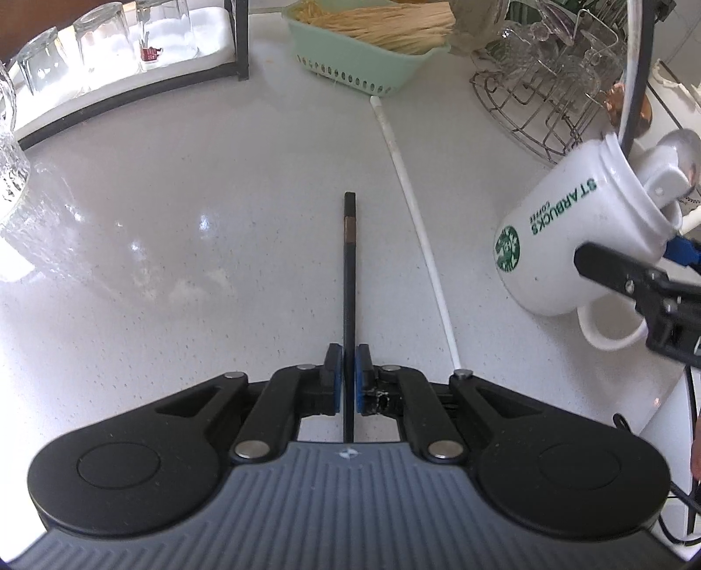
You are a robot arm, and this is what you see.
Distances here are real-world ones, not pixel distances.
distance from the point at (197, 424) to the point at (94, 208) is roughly 8.1 in
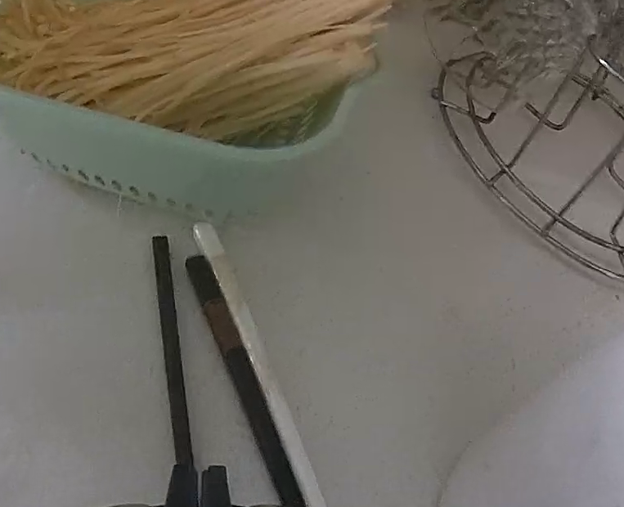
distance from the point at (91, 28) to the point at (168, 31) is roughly 1.1 in
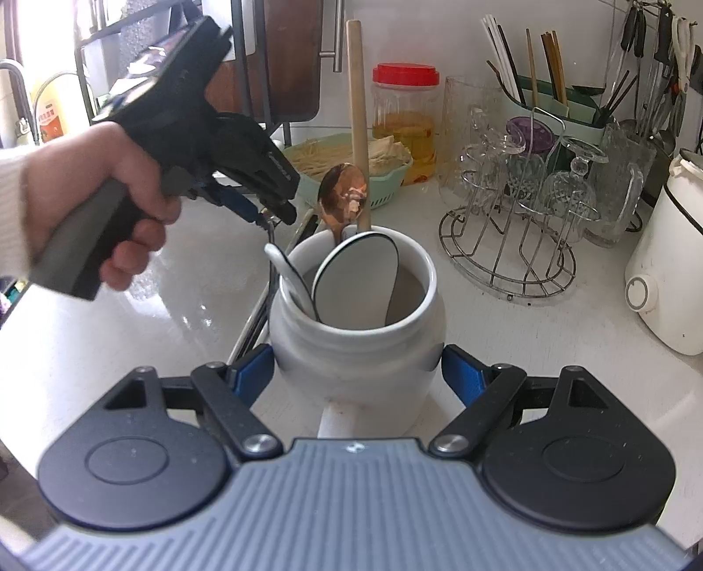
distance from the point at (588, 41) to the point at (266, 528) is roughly 24.8 in
